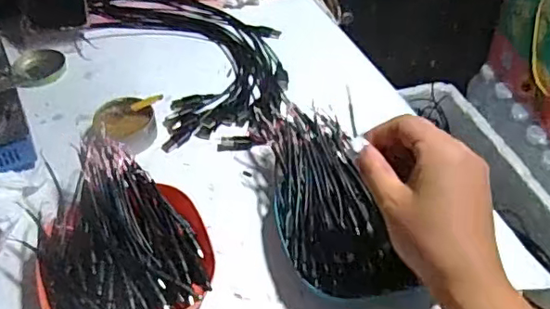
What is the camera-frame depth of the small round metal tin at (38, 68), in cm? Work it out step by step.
Edge pixels: (11, 68), (66, 68)
Real span parallel to the image plane ≈ 6.9 cm
Span in the image = 66 − 11 = 55 px
Focal length ≈ 570 px
Depth = focal length × real span ÷ span in the image = 570 × 6.9 ÷ 55 = 71.5 cm
